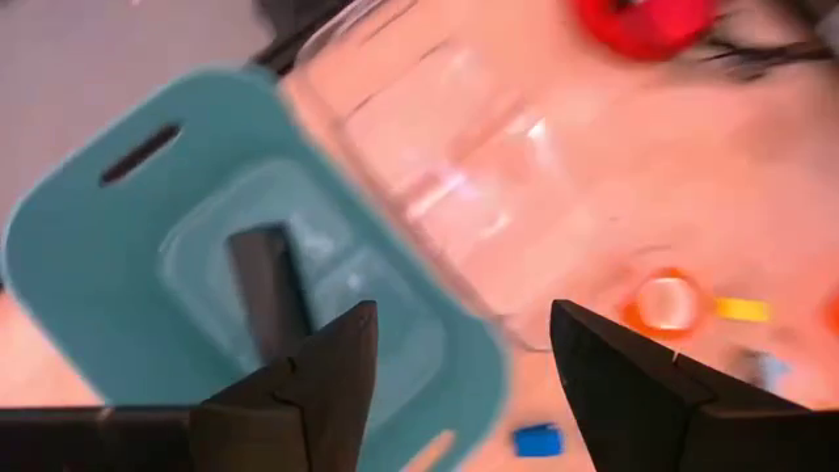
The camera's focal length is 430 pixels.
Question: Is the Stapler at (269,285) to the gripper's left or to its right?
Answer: left

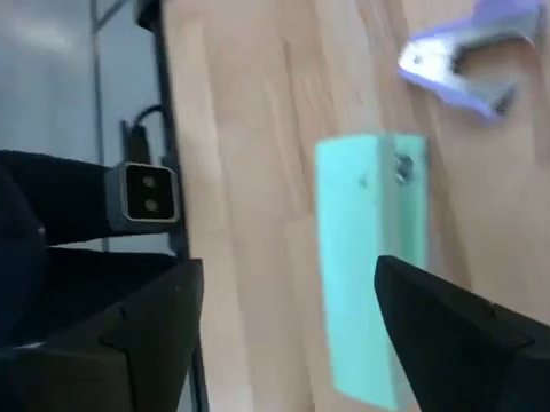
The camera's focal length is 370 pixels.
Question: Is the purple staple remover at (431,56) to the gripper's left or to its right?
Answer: right

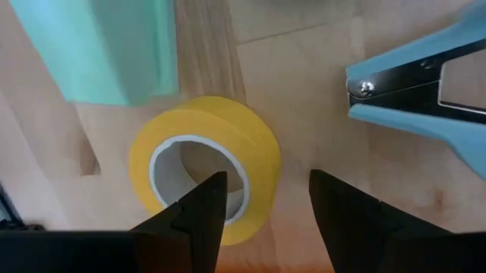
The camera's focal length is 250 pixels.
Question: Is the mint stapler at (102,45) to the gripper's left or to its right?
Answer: left

